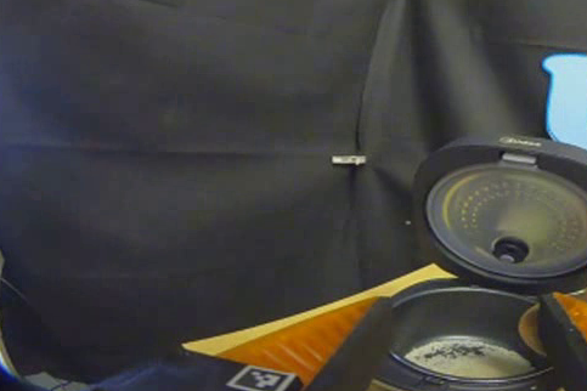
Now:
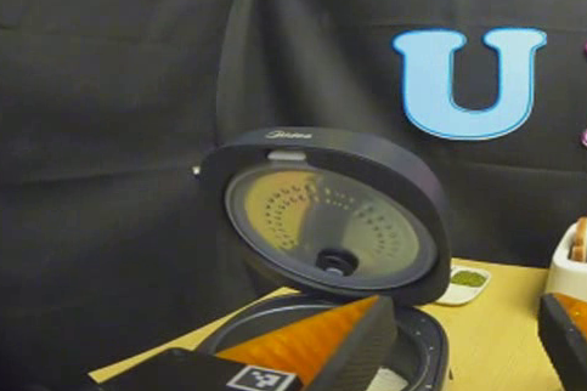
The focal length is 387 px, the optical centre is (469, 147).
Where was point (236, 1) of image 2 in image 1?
[389, 6]
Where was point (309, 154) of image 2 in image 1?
[539, 159]
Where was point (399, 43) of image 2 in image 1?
[548, 63]
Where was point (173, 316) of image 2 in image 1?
[280, 289]
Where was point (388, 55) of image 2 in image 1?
[536, 73]
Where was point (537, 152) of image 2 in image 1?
out of view
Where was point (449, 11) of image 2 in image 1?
out of view
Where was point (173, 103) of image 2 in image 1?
[320, 95]
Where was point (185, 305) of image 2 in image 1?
[295, 280]
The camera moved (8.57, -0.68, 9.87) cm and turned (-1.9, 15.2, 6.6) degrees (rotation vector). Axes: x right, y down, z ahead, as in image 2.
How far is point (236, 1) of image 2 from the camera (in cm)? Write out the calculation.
Match in image 1: (389, 6)
Lens distortion: too large to triangulate
Estimated depth: about 101.1 cm
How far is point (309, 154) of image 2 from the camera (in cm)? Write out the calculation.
Match in image 1: (539, 159)
Lens distortion: too large to triangulate
Estimated depth: about 27.2 cm
